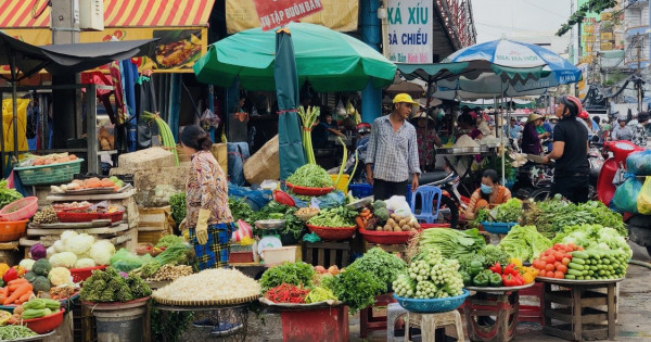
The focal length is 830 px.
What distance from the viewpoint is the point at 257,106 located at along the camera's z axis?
18094mm

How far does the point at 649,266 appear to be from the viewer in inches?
387

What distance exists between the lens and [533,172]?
15883 millimetres

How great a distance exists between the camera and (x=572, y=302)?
7.45 meters

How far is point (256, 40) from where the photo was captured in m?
11.9

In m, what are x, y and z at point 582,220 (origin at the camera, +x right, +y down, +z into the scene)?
(2.90, 0.56, 9.35)

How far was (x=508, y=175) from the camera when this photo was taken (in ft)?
51.4

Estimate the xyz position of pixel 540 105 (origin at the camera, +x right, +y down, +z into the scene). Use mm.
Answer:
(17356, -5246, 66750)

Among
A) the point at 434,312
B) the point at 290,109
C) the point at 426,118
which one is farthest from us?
the point at 426,118

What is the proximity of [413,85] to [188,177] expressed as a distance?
15.5 m

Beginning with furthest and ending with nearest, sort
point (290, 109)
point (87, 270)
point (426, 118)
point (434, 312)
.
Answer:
1. point (426, 118)
2. point (290, 109)
3. point (87, 270)
4. point (434, 312)

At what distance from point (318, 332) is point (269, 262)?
2373 mm

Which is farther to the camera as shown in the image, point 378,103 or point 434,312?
point 378,103

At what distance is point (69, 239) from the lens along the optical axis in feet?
27.5

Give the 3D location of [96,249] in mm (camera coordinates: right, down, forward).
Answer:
(-2305, 785, 8320)

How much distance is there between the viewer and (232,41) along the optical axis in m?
11.8

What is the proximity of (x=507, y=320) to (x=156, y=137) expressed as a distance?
801 centimetres

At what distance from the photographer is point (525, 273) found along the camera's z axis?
7.35 meters

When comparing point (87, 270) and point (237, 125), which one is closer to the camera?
point (87, 270)

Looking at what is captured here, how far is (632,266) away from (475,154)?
4454 millimetres

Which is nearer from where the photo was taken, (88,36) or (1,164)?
(1,164)

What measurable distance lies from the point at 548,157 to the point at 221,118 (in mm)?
7802

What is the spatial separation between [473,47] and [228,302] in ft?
36.7
